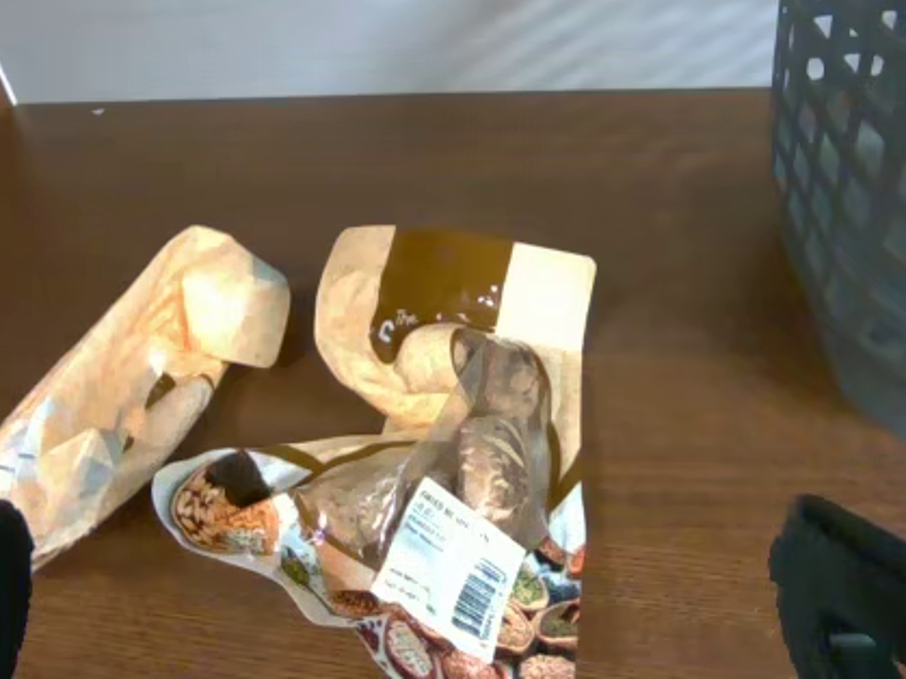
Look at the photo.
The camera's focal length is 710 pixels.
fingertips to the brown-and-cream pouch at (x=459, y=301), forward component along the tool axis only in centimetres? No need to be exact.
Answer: 22
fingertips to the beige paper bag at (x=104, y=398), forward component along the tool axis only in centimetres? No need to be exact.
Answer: 18
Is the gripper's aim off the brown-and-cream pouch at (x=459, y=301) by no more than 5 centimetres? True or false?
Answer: false
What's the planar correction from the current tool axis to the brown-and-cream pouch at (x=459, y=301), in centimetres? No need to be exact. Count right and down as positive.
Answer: (1, 7)
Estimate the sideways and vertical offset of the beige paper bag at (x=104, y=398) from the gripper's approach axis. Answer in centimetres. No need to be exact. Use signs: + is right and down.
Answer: (-14, 10)
